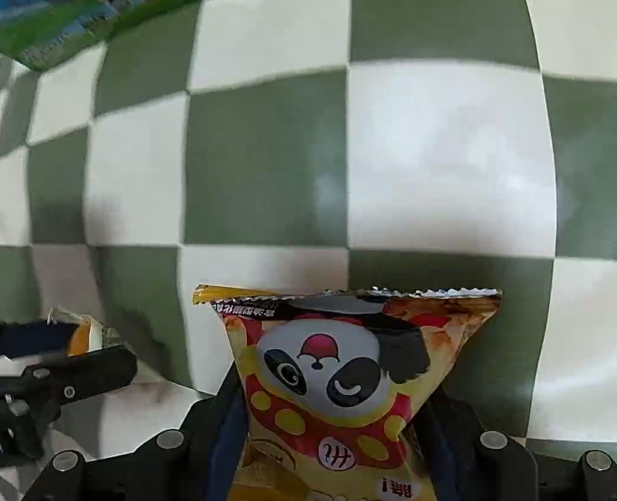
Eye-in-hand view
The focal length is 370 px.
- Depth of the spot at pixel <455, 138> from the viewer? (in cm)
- Close to 11.2 cm.
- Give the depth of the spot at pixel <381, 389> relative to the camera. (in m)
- The camera is 0.085 m from the spot at pixel <381, 389>.
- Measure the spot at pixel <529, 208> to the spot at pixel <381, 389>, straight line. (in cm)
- It's about 7.4 cm.
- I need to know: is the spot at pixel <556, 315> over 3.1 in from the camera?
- yep
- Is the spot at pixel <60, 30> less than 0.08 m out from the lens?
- nope
